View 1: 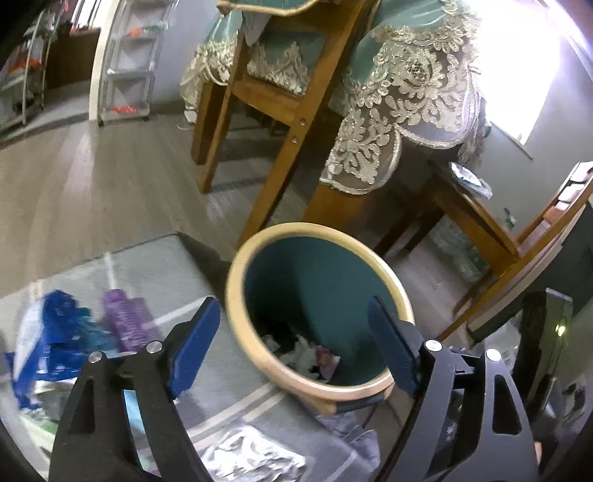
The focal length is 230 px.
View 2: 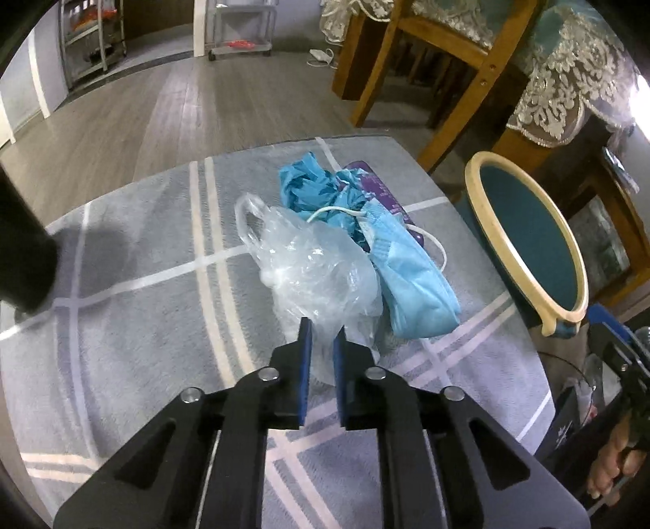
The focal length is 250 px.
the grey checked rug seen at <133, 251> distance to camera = 147 millimetres
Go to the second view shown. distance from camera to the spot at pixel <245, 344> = 140 millimetres
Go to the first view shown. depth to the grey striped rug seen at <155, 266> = 240 millimetres
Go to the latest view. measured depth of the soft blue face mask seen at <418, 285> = 130 millimetres
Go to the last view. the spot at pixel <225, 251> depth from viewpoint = 165 millimetres
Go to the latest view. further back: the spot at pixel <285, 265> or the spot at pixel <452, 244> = the spot at pixel <452, 244>
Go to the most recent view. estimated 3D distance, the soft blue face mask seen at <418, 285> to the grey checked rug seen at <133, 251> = 195 millimetres
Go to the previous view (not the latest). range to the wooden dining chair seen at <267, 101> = 429 millimetres
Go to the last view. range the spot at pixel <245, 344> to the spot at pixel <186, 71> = 1332 millimetres
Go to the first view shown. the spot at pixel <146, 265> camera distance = 236 millimetres
